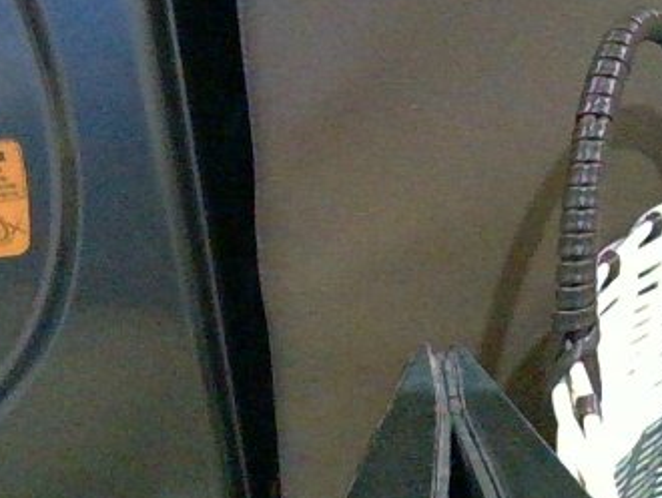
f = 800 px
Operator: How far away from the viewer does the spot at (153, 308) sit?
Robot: 38.5 centimetres
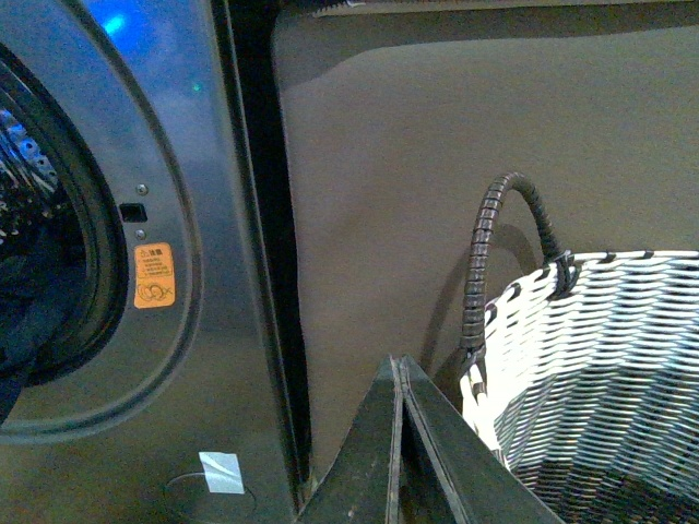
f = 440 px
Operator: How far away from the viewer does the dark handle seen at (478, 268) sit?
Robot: 22.1 centimetres
